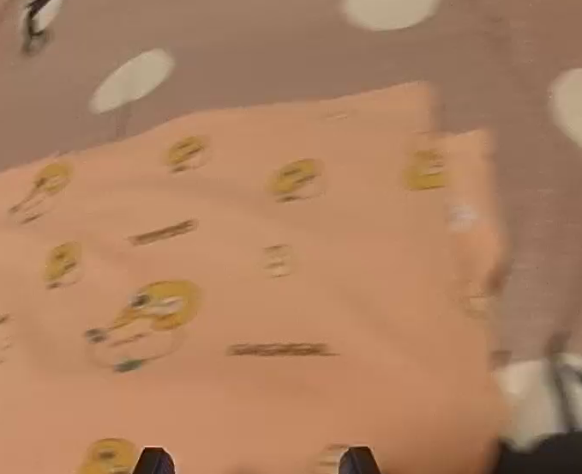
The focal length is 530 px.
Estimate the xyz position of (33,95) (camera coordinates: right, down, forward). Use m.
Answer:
(-0.210, -0.125, 0.396)

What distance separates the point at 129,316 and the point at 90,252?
0.176 feet

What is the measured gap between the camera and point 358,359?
0.564ft

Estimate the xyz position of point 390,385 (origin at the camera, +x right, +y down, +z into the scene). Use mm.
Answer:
(32, 46, 162)

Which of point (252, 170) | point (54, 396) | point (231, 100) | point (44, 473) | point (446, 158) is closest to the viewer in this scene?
point (44, 473)

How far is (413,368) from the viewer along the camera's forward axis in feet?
0.536

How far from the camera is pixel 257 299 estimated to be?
0.661 feet

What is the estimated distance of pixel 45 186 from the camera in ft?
0.988

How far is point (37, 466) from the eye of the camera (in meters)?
0.173

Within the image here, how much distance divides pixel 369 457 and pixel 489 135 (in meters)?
0.169

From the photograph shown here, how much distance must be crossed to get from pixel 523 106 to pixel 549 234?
0.313 ft

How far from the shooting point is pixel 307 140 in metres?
0.256

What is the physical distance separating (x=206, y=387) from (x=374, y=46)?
0.770ft

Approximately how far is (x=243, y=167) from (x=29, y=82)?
0.269 meters

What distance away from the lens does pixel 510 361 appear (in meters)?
0.153

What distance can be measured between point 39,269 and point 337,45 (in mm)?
223

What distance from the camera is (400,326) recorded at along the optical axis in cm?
17.5

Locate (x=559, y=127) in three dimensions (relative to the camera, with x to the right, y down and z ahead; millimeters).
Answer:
(129, -57, 232)

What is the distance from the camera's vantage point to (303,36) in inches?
13.39

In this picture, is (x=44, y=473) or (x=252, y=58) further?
(x=252, y=58)

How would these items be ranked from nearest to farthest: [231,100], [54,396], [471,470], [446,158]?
[471,470] → [54,396] → [446,158] → [231,100]

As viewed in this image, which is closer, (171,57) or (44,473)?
(44,473)
